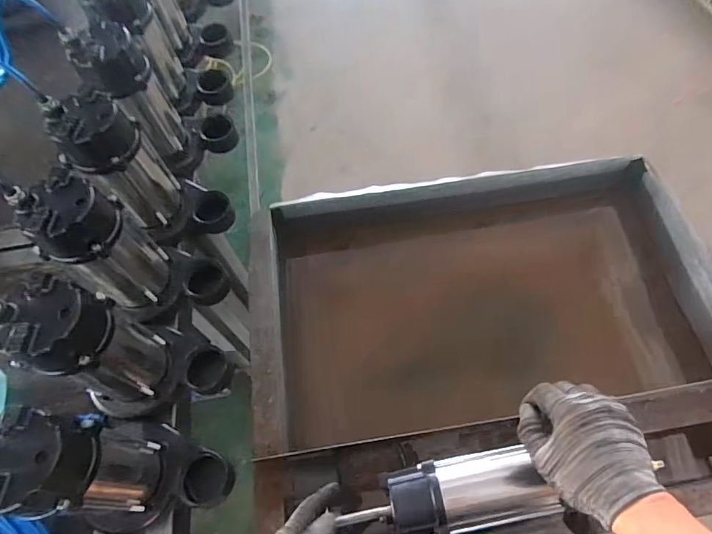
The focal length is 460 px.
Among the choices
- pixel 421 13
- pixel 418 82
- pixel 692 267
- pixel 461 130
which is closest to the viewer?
pixel 692 267

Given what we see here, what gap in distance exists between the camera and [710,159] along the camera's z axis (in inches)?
75.65

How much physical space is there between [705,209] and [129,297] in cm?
230.1

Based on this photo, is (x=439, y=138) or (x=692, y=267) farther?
(x=439, y=138)

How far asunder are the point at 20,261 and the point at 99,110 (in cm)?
32.9

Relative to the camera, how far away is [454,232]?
941mm

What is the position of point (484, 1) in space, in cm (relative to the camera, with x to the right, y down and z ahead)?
(65.0, -131.9, 233.9)

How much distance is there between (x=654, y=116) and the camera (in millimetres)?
2158

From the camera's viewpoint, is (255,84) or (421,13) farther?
(421,13)

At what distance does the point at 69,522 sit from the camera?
0.64 metres

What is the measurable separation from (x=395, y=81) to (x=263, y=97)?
59.2 cm

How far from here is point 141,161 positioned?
0.72 m

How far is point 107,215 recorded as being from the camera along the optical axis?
23.99 inches

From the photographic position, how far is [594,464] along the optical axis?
1.220 feet

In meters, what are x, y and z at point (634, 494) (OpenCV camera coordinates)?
(0.233, 0.191, 0.357)

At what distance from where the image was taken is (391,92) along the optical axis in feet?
6.93

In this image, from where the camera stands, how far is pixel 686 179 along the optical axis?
80.04 inches

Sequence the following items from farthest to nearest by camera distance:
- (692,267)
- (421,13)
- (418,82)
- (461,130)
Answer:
(421,13) → (418,82) → (461,130) → (692,267)

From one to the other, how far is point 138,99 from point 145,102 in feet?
0.04

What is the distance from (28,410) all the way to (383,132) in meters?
1.75

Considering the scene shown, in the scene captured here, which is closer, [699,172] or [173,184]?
[173,184]

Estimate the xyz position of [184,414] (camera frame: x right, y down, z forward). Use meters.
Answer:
(-0.254, 0.221, 0.694)

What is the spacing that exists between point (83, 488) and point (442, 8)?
8.222ft
